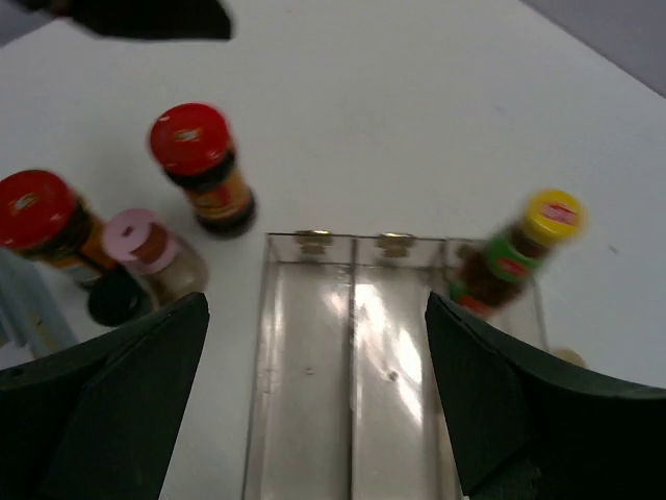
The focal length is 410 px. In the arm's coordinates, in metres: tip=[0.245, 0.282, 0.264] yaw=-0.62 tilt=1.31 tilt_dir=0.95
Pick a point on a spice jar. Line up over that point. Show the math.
Spice jar: at (190, 141)
Spot straight below the gripper: (327, 383)
Offset right in the picture ≈ -0.104 m
Offset up in the picture ≈ 0.160 m
Picture right, in the arm's axes = (cos(yaw), sin(yaw)) = (cos(-0.62), sin(-0.62)) = (0.814, -0.581)
Picture up, in the arm's axes = (-sin(yaw), cos(yaw)) = (0.581, 0.814)
Move = offset right × picture right + offset up × picture up = -0.104 × (0.814, -0.581) + 0.160 × (0.581, 0.814) = (0.008, 0.191) m
Target = tip + move = (0.245, 0.282) + (0.008, 0.191) = (0.253, 0.473) m
Distance to move = √(0.008² + 0.191²) = 0.191 m
Lined up before moving (within 0.02 m)? 0.191 ≥ 0.02, so no
